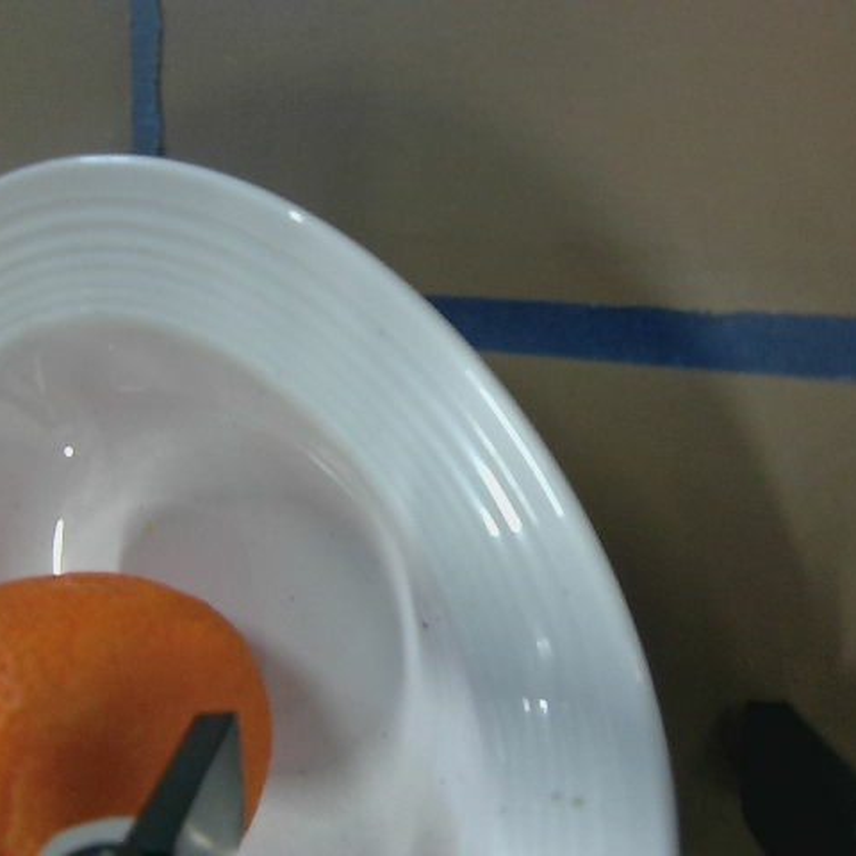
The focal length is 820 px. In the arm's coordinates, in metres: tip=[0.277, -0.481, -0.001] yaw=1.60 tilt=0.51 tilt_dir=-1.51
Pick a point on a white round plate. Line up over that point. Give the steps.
White round plate: pixel (127, 364)
Going straight down, the gripper lands at: (489, 732)
Offset right in the image ≈ -0.072 m
Offset up in the image ≈ 0.072 m
Image right, in the arm's axes = (cos(yaw), sin(yaw)) = (cos(1.60), sin(1.60)) = (-0.029, 1.000)
Image up, in the arm's axes = (-sin(yaw), cos(yaw)) = (-1.000, -0.029)
Move = offset right × image right + offset up × image up = -0.072 × (-0.029, 1.000) + 0.072 × (-1.000, -0.029) = (-0.070, -0.074) m
Goal = tip + move = (0.277, -0.481) + (-0.070, -0.074) = (0.207, -0.555) m
Distance to move = √((-0.070)² + (-0.074)²) = 0.102 m
Lined up before moving (within 0.02 m)? 0.102 ≥ 0.02, so no
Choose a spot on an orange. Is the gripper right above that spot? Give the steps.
Orange: pixel (27, 714)
Going straight down, the gripper lands at: (489, 732)
Offset right in the image ≈ -0.058 m
Offset up in the image ≈ 0.015 m
Image right, in the arm's axes = (cos(yaw), sin(yaw)) = (cos(1.60), sin(1.60)) = (-0.029, 1.000)
Image up, in the arm's axes = (-sin(yaw), cos(yaw)) = (-1.000, -0.029)
Move = offset right × image right + offset up × image up = -0.058 × (-0.029, 1.000) + 0.015 × (-1.000, -0.029) = (-0.013, -0.058) m
Goal = tip + move = (0.277, -0.481) + (-0.013, -0.058) = (0.264, -0.539) m
Distance to move = √((-0.013)² + (-0.058)²) = 0.059 m
Lined up (within 0.02 m)? 0.059 ≥ 0.02, so no
